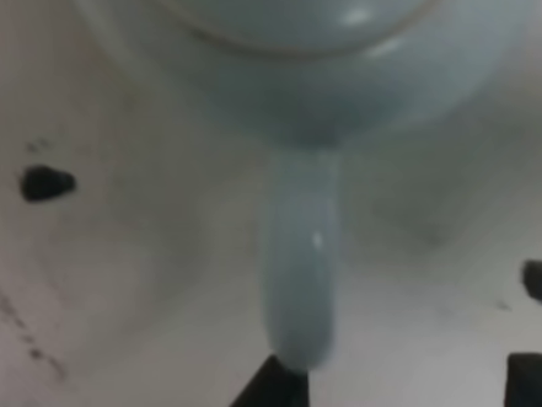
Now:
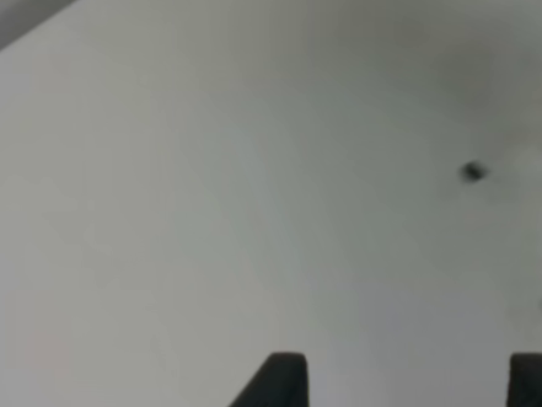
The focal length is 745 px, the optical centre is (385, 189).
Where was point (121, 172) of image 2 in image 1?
out of view
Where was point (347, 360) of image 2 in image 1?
out of view
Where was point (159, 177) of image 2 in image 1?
out of view
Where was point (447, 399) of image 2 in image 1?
out of view
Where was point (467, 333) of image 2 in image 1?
out of view
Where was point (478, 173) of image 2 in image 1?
out of view
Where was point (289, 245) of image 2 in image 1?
out of view
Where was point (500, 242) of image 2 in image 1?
out of view
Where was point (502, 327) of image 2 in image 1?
out of view
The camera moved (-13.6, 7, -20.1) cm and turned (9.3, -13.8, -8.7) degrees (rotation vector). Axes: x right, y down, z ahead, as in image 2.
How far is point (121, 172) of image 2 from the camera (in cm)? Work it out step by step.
In image 1: out of view, so can't triangulate
Depth by eye ≈ 43.9 cm
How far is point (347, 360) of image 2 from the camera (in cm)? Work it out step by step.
In image 1: out of view, so can't triangulate
Depth by eye ≈ 39.2 cm
